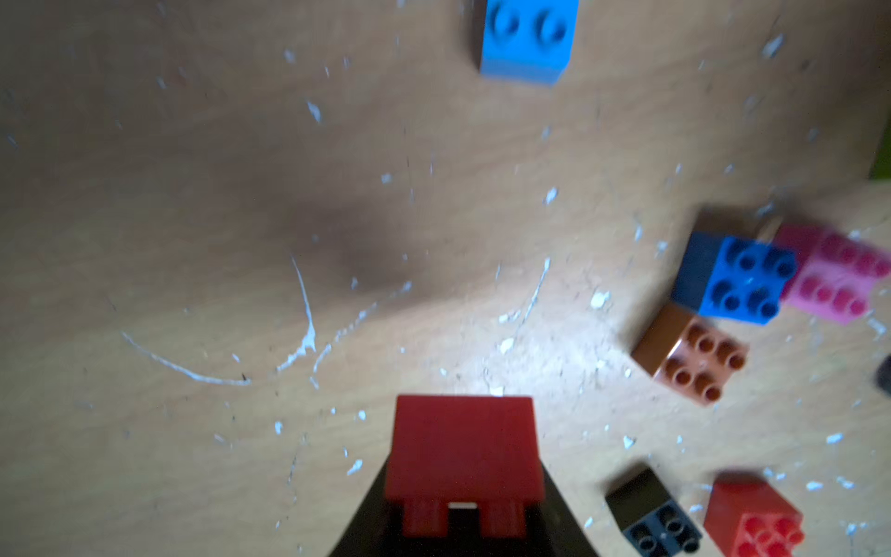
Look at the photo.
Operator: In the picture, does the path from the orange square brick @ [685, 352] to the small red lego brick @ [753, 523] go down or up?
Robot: down
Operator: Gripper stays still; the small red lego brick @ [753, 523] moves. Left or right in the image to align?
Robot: left
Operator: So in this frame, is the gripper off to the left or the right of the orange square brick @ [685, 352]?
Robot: left
